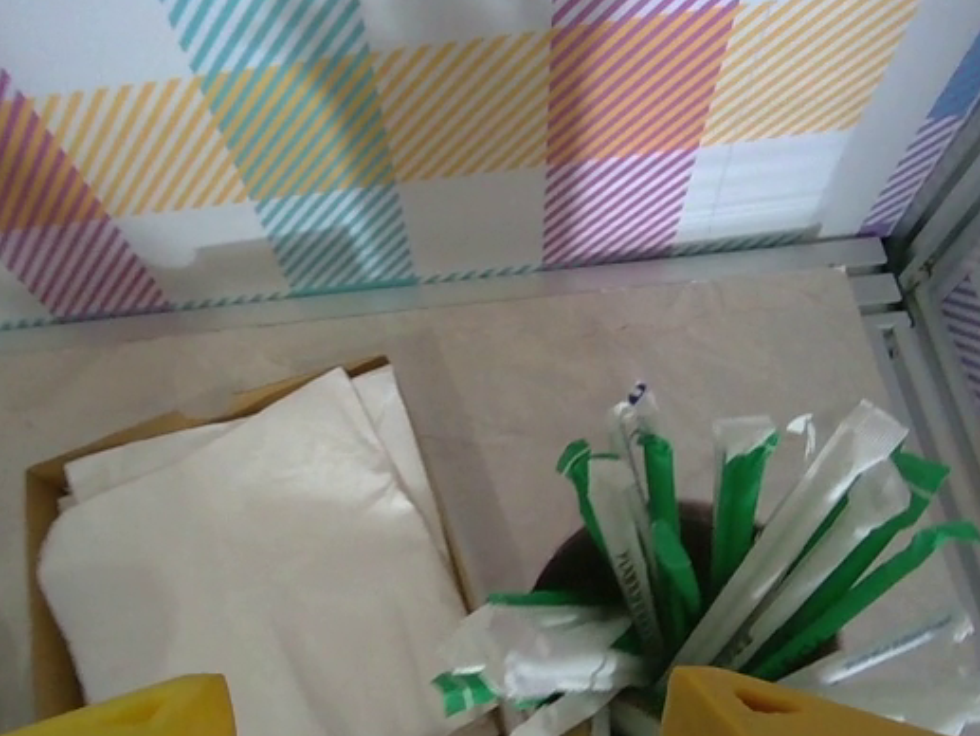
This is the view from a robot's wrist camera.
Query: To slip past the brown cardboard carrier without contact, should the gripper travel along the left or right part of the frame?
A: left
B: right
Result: B
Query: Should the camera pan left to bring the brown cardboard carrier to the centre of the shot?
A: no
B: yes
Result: B
